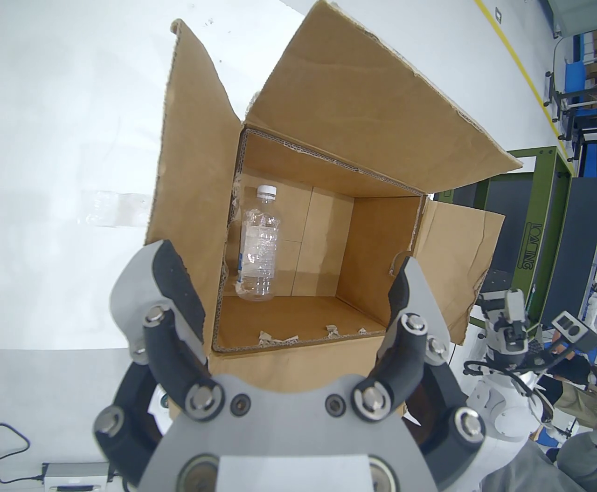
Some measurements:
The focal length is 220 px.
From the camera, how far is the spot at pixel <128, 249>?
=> 31.3 cm.
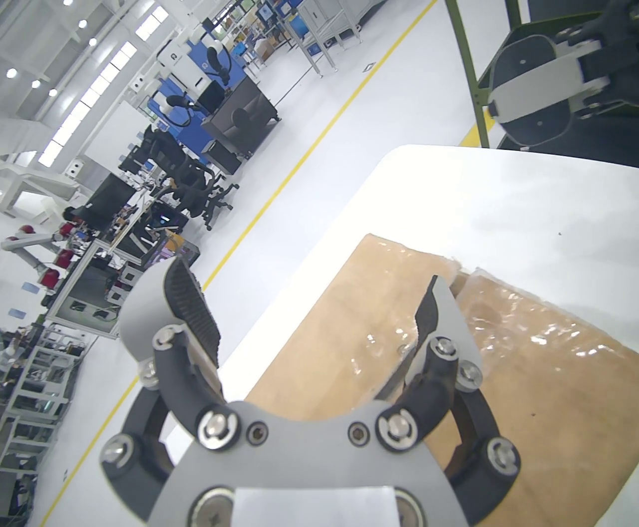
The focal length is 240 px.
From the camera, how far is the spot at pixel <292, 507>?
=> 5.2 cm.
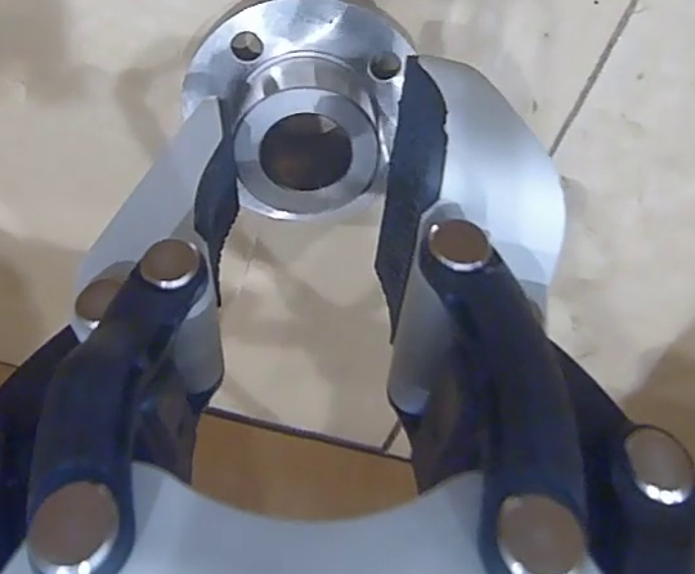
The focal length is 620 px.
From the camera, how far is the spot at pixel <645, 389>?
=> 19.5 cm.
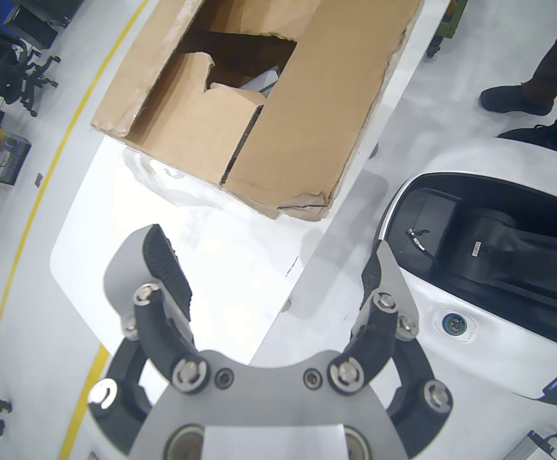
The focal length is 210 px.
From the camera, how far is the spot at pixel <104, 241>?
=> 46.0 cm.
